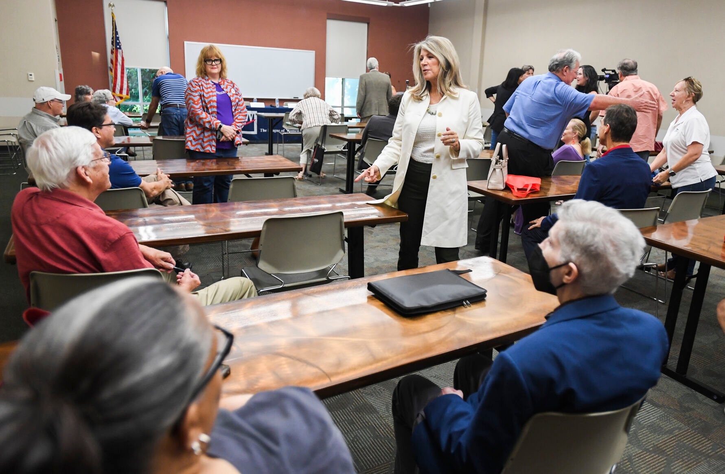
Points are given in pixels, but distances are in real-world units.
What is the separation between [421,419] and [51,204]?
136 cm

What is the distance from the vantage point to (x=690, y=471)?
193cm

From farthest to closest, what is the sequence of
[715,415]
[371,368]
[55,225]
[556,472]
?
1. [715,415]
2. [55,225]
3. [371,368]
4. [556,472]

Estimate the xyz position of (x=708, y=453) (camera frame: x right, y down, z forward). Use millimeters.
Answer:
(1404, 880, 2023)

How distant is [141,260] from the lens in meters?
1.74

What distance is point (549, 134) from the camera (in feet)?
12.2

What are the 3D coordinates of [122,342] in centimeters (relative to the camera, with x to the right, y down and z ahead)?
(-24, 10, 49)

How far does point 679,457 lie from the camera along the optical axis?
6.55 ft

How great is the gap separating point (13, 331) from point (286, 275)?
160cm

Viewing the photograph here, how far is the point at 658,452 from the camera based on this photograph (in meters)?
2.03

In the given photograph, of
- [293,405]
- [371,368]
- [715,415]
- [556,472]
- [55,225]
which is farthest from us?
[715,415]

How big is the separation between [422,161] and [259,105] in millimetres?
8318

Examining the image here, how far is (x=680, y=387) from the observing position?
2488 mm

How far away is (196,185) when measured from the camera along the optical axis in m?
4.20

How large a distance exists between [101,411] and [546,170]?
391 centimetres

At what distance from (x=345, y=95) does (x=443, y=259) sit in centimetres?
1023

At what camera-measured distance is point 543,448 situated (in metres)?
1.00

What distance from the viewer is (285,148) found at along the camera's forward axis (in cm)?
1052

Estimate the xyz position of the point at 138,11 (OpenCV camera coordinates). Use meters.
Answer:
(-4.55, -4.58, 10.12)

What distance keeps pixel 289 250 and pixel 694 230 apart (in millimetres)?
2117

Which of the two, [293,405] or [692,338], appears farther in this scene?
[692,338]

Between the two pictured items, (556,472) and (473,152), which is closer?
(556,472)

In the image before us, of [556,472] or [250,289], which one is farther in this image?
[250,289]
